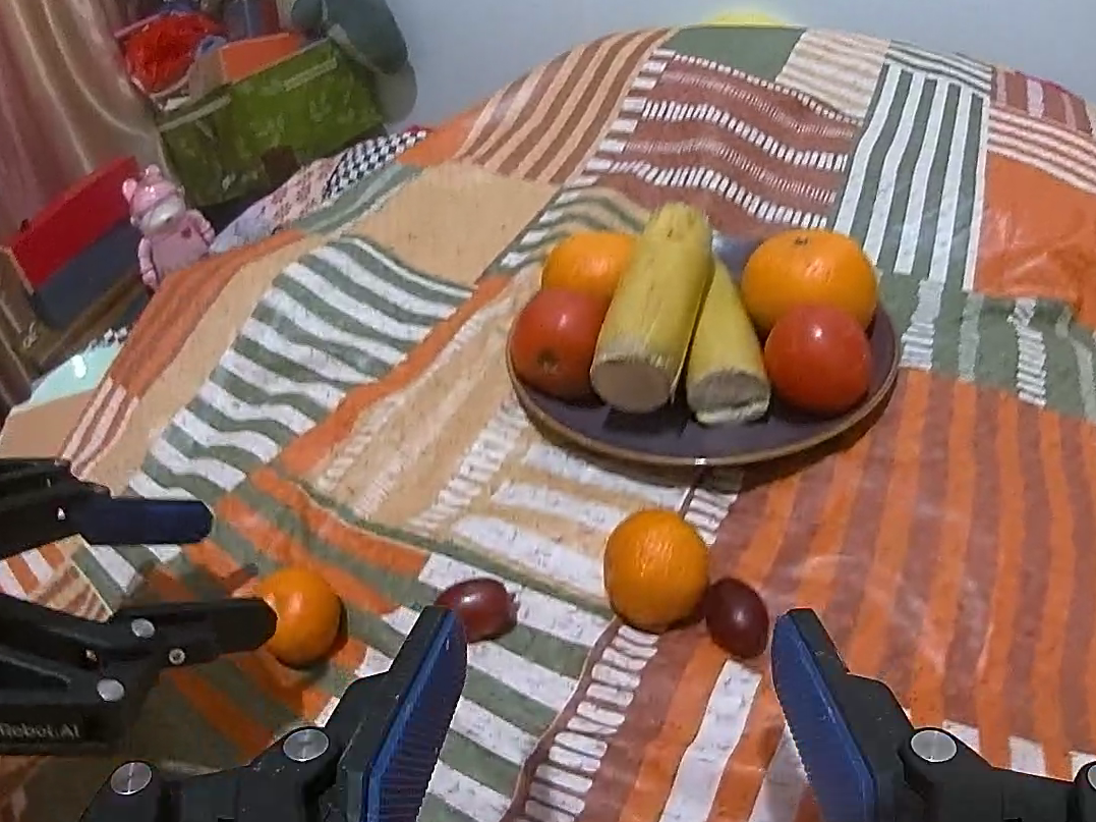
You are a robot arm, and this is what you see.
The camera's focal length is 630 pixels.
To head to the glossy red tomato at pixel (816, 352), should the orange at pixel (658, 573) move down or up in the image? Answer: up
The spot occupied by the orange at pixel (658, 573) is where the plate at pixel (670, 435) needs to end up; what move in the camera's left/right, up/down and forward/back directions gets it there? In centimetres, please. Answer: 1.0 to the left; 4.6 down; 7.4 back
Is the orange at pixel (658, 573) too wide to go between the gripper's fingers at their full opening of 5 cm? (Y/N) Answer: N
